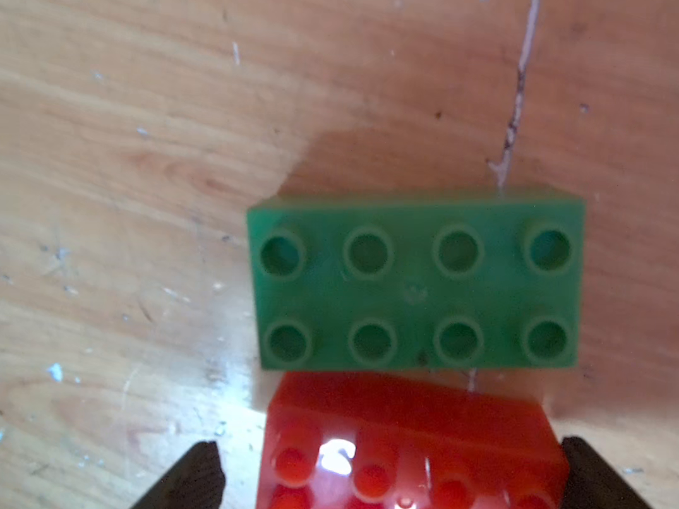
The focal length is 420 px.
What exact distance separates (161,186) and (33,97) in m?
0.04

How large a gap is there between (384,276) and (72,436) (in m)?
0.10

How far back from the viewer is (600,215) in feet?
0.30

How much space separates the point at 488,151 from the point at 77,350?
0.378 feet

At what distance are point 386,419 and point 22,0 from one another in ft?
0.39

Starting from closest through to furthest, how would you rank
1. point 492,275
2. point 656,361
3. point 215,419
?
1. point 492,275
2. point 656,361
3. point 215,419

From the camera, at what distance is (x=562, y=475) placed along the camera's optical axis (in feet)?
0.28

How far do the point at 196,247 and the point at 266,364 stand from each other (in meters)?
0.04

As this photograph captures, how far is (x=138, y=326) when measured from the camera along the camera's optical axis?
0.12 meters

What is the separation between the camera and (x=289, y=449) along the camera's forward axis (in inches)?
3.56

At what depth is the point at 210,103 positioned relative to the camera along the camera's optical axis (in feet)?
0.33

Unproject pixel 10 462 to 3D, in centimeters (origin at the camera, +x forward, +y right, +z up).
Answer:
(13.5, -9.0, -5.3)

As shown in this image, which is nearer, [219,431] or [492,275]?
[492,275]

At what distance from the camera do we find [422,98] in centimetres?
9.2

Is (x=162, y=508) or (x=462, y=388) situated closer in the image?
(x=162, y=508)

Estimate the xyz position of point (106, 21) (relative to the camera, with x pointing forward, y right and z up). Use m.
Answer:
(0.101, -0.052, 0.050)

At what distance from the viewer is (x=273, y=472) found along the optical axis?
0.09 m

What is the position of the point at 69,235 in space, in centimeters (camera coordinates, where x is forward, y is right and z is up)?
(11.5, -6.6, 0.5)

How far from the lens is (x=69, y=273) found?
0.12m

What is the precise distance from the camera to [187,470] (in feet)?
0.28

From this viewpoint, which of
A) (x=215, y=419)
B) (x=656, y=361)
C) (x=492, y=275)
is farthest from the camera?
(x=215, y=419)

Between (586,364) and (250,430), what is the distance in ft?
0.29
